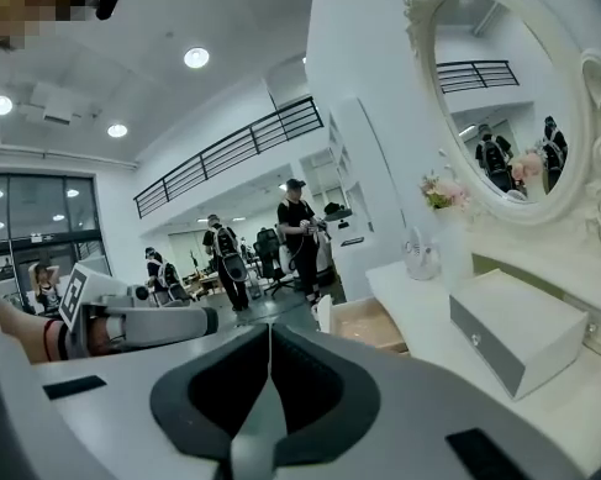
excess range of point <279, 67> relative to point <206, 346>: 341 centimetres
point <247, 119> depth value: 368 centimetres
point <193, 79> distance to camera: 293 centimetres
depth reading for point <232, 183>: 384 centimetres
point <122, 306> vs point <352, 358> nearer: Point <352, 358>
